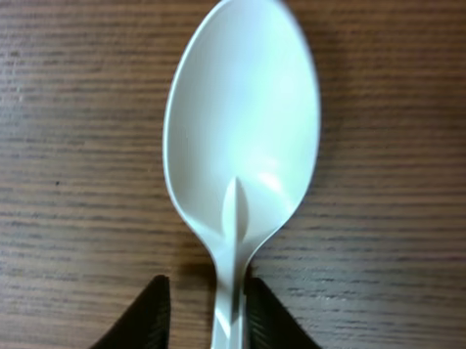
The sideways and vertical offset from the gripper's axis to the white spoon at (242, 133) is 0.9 cm to the right and 4.7 cm up.
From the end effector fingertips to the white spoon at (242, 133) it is 4.8 cm.
